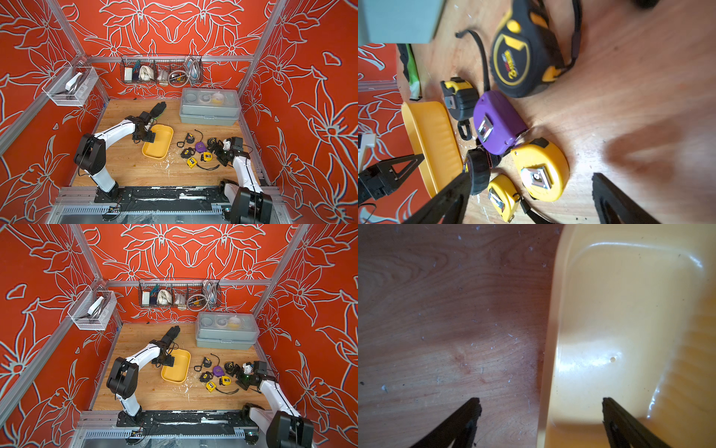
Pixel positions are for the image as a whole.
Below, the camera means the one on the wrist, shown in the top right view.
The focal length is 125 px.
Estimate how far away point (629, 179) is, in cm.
9.8
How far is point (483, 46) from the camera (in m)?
0.163
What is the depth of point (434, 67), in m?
0.306
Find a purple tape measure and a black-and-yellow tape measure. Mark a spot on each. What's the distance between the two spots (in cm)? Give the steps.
Purple tape measure: pixel (497, 122), depth ≈ 14.3 cm
Black-and-yellow tape measure: pixel (516, 58), depth ≈ 9.7 cm
Offset across the image ≈ 5.8 cm
Depth offset = 14.3 - 9.7 = 4.6 cm
Straight-line distance = √(offset across the image² + depth offset²) = √(5.8² + 4.6²) = 7.4 cm
